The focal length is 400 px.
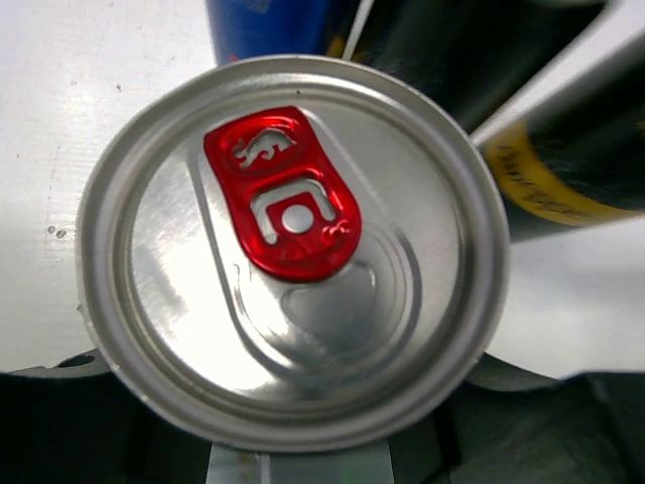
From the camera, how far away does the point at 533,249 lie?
239 millimetres

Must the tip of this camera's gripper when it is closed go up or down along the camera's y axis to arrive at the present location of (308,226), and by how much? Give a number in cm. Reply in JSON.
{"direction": "up", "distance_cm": 2.1}

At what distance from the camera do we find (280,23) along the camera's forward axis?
0.114 metres

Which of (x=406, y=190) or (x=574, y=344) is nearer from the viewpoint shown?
(x=406, y=190)

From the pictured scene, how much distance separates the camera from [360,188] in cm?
7.9

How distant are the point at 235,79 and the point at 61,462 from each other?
76 mm

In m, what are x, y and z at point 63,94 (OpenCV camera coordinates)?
(-0.137, -0.080, 0.208)

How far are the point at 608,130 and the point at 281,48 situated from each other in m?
0.103

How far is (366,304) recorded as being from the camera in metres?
0.073

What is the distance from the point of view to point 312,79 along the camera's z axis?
0.278 ft

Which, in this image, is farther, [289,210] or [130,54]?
[130,54]

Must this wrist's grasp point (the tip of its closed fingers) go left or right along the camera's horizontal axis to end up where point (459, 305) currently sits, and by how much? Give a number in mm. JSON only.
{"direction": "right", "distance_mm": 32}

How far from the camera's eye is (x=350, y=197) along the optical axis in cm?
7.6

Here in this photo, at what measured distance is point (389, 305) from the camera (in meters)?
0.074

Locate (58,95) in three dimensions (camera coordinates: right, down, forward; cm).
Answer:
(-13.9, -7.9, 20.7)

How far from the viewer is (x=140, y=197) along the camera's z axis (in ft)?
0.255

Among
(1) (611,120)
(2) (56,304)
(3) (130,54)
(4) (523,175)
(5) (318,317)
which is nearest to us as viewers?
(5) (318,317)

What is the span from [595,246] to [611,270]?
18 mm

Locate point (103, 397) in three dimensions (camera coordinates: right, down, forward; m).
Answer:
(-0.017, 0.012, 0.031)

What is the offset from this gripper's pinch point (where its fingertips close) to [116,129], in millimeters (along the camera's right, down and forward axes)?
(-103, -79, 60)

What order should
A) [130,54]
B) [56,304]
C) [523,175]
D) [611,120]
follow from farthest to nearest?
[130,54], [56,304], [523,175], [611,120]

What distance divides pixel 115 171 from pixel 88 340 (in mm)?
147

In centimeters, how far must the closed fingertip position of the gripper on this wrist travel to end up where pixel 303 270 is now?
8.0

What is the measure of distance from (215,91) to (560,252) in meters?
0.235

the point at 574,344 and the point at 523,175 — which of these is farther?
the point at 574,344

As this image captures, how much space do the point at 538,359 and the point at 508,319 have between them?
29 millimetres

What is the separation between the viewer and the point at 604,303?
241 millimetres
